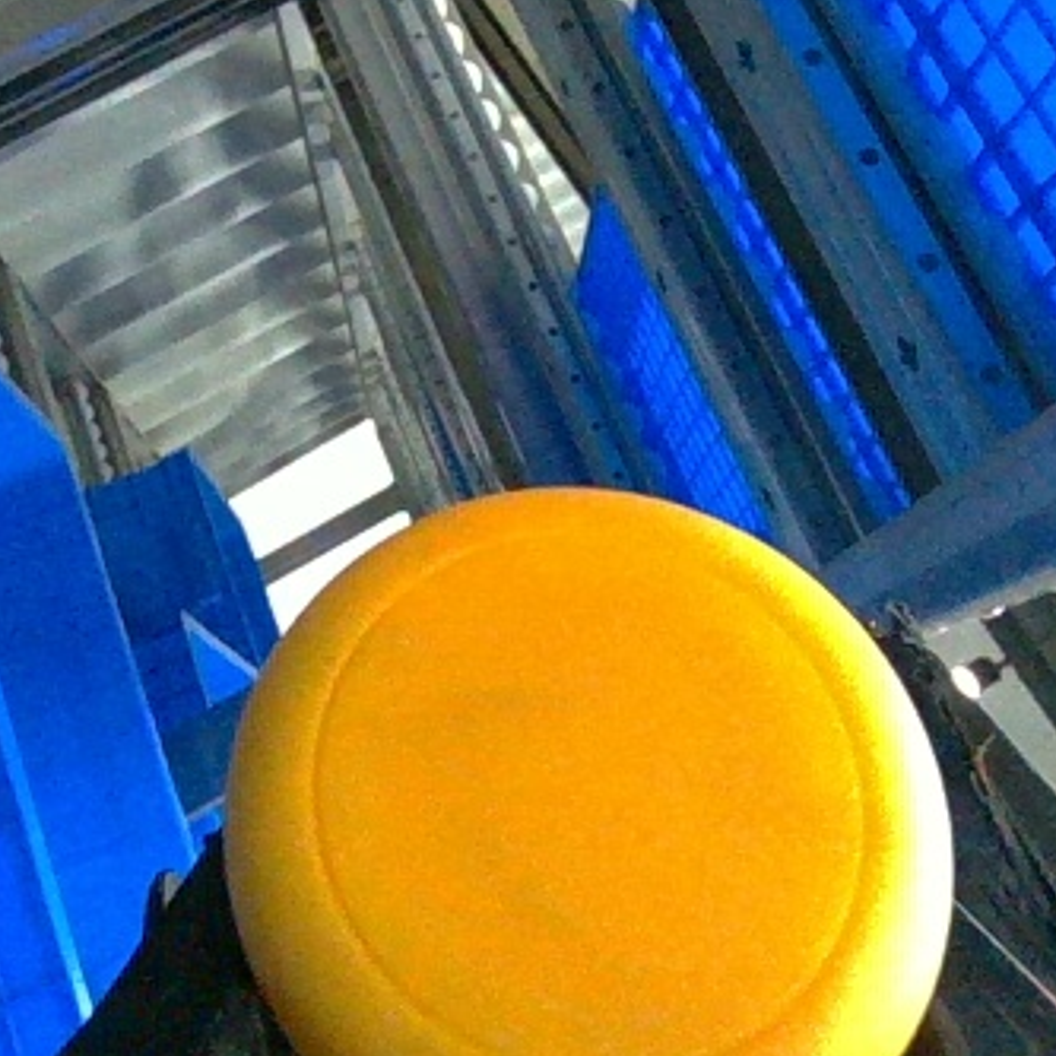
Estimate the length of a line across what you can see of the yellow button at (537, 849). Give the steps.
Real span ≈ 3.8 cm
Edges: (226, 849), (952, 849)
Apparent span = 952 - 226 = 726 px
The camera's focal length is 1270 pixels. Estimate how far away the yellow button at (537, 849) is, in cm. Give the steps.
Distance = focal length · real span / apparent span = 1270 · 3.8 / 726 = 6.6 cm
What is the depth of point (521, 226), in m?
0.904
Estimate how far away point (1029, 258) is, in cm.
35.9
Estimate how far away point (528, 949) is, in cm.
6.3
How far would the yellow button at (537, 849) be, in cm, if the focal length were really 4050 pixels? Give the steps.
Distance = focal length · real span / apparent span = 4050 · 3.8 / 726 = 21.2 cm
